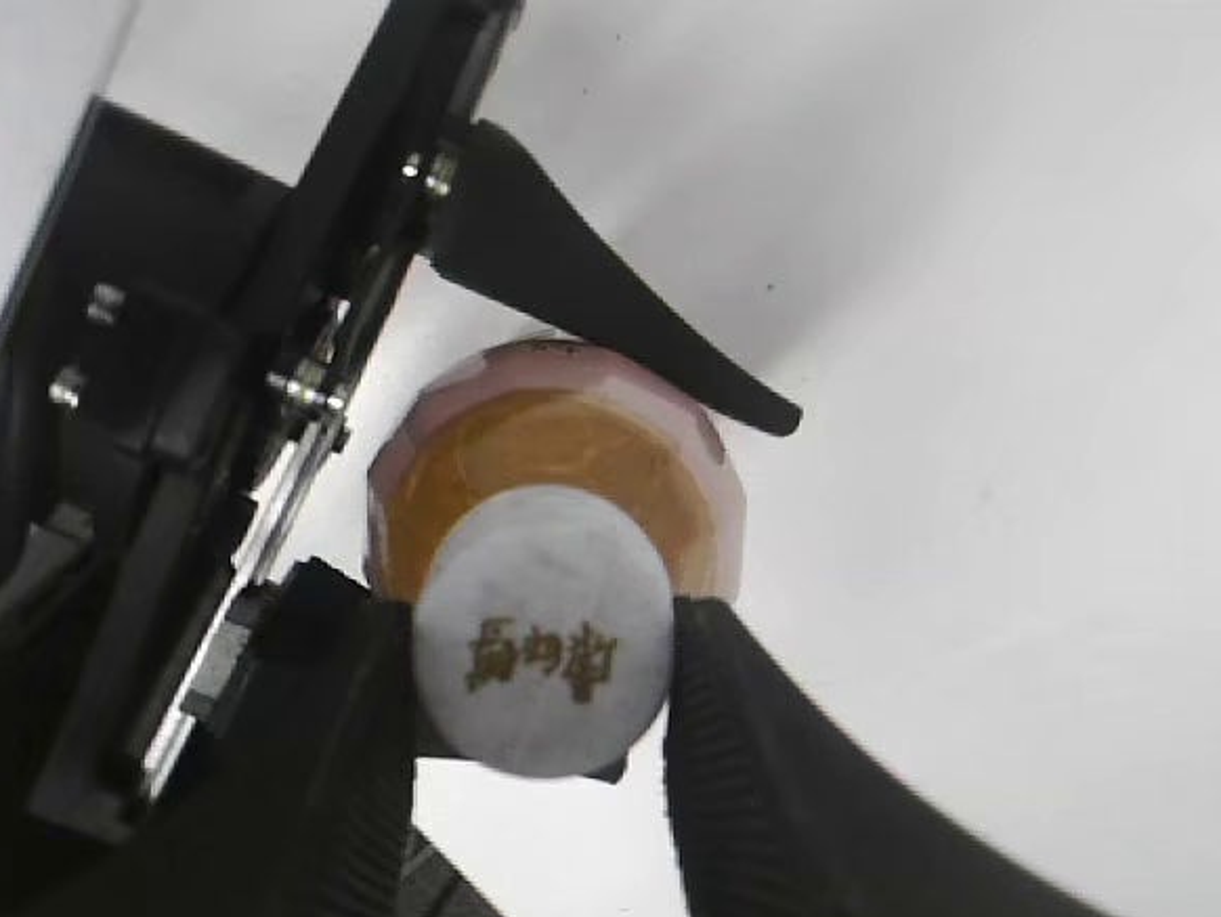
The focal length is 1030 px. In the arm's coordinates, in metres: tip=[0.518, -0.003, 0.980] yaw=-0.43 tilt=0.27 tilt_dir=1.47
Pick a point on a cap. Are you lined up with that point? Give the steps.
Cap: pixel (544, 657)
Going straight down, the gripper lands at: (544, 682)
Offset right in the picture ~ 0.000 m
Offset up in the picture ~ 0.007 m
Picture right, in the arm's axes = (cos(yaw), sin(yaw)) = (cos(-0.43), sin(-0.43)) = (0.909, -0.417)
Picture up, in the arm's axes = (-sin(yaw), cos(yaw)) = (0.417, 0.909)
Move = offset right * picture right + offset up * picture up = 0.000 * (0.909, -0.417) + 0.007 * (0.417, 0.909) = (0.003, 0.006) m
Target = tip + move = (0.518, -0.003) + (0.003, 0.006) = (0.521, 0.003) m
Length of the move = sqrt(0.003**2 + 0.006**2) = 0.007 m
Lined up (within 0.02 m)? 0.007 < 0.02, so yes
